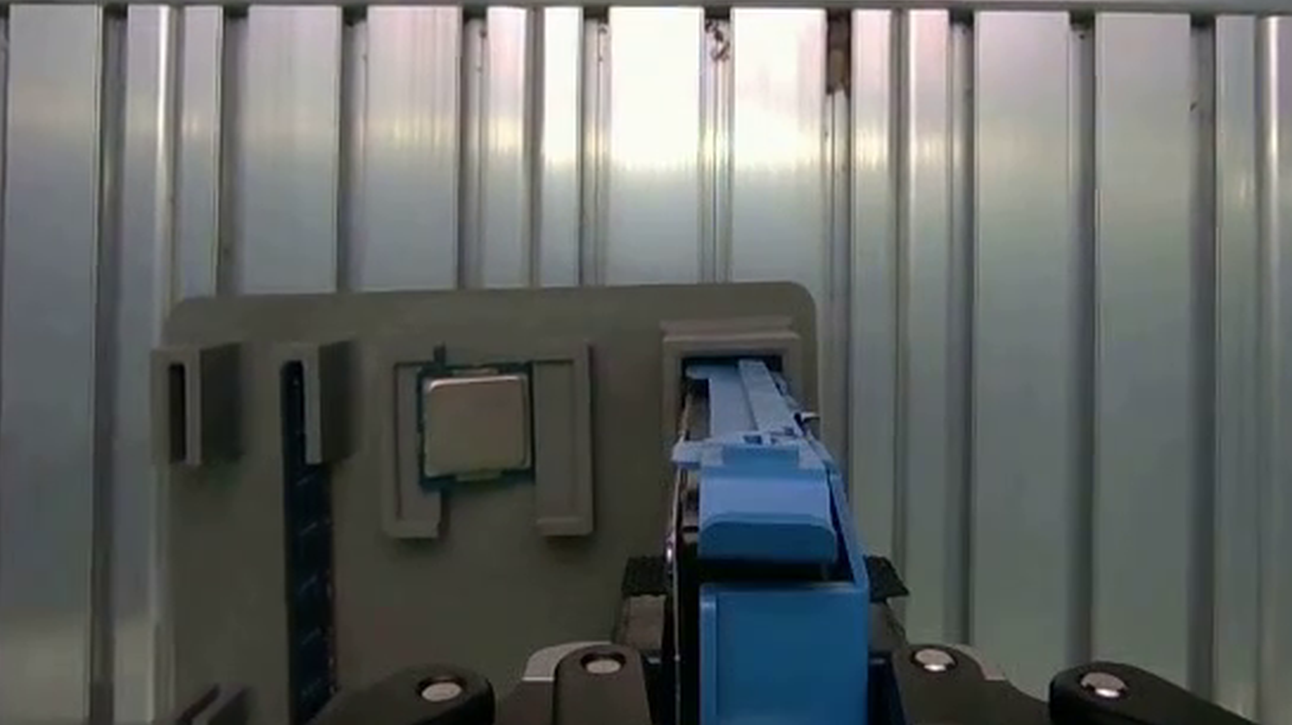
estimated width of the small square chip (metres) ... 0.032
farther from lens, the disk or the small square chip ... small square chip
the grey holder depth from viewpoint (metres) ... 0.298
